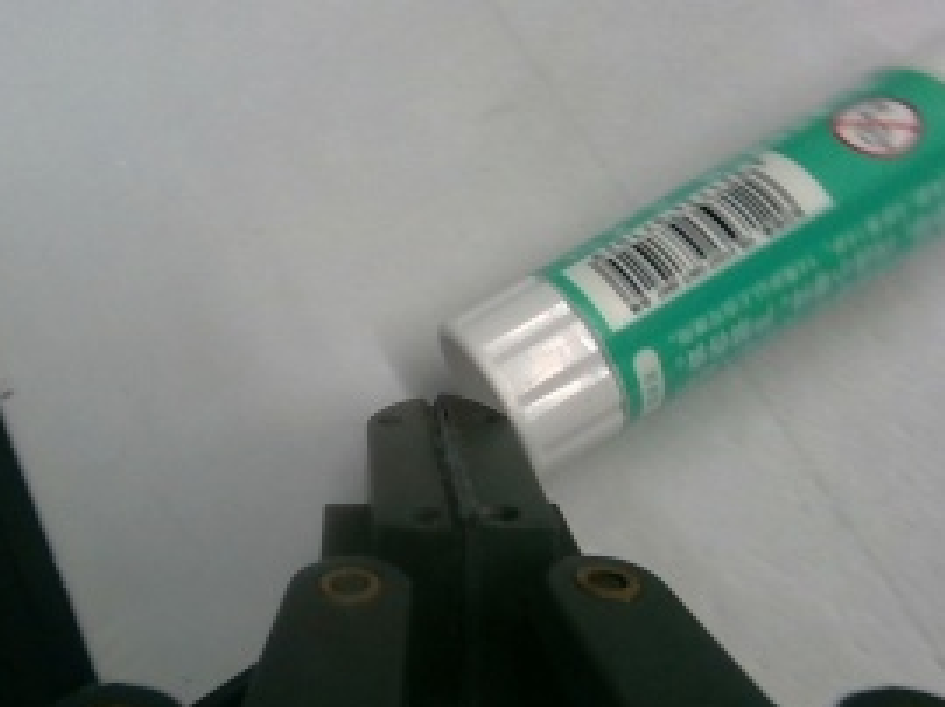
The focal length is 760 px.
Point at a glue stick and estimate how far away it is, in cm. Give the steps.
Location: (589, 341)
Opposite edges: (757, 152), (837, 291)
Span in the image = sqrt((837 - 757)**2 + (291 - 152)**2) = 160 px
True span ~ 2.1 cm
Depth = focal length * true span / span in the image = 760 * 2.1 / 160 = 10.0 cm
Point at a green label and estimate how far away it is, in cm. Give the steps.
Location: (803, 218)
Opposite edges: (737, 157), (822, 298)
Span in the image = sqrt((822 - 737)**2 + (298 - 157)**2) = 165 px
True span ~ 2.1 cm
Depth = focal length * true span / span in the image = 760 * 2.1 / 165 = 9.7 cm
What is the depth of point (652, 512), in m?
0.112
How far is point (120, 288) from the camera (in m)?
0.130
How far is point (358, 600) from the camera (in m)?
0.068
